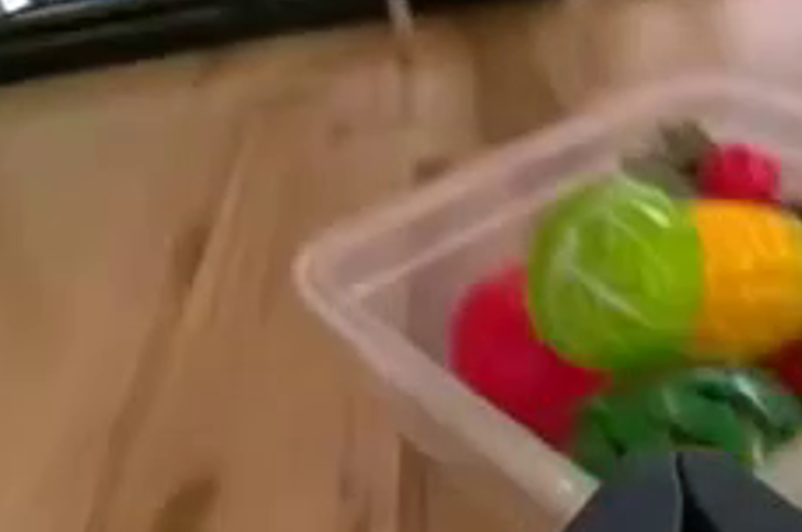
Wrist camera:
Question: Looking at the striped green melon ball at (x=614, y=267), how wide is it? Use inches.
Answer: 1.7 inches.

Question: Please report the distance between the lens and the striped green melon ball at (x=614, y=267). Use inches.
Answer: 11.2 inches.

